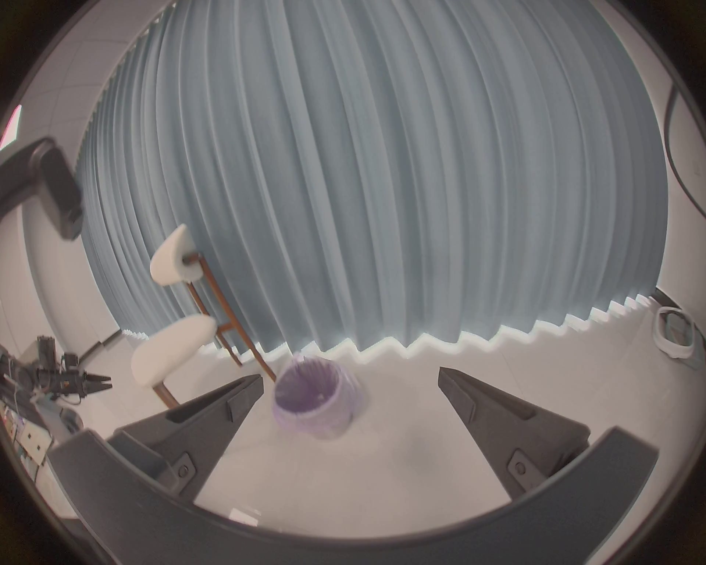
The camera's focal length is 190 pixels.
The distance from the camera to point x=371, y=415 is 24.4 inches.
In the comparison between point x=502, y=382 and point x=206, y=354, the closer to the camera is point x=502, y=382.
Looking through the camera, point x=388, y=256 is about 28.6 inches away.
